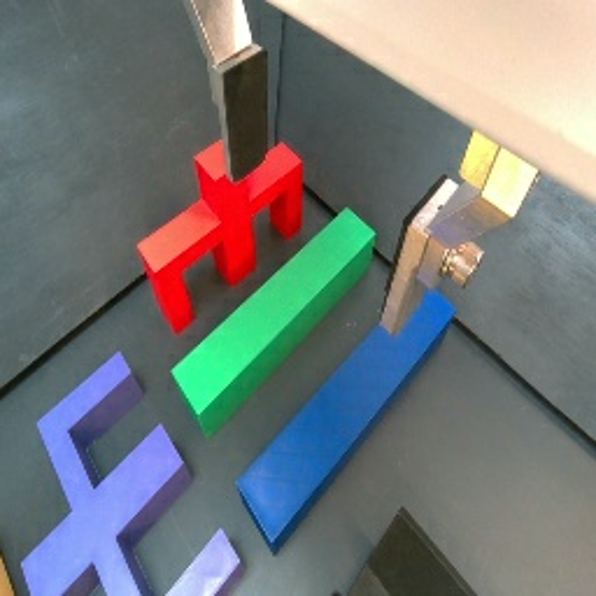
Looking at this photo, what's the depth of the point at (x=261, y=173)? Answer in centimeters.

33.7 cm

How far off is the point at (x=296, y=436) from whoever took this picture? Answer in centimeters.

25.2 cm

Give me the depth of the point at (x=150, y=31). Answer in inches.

13.8 in

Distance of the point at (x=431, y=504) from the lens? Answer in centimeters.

26.8 cm

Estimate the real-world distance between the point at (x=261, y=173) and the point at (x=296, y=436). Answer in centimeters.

18.3 cm

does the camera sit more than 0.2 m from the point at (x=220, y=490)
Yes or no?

yes

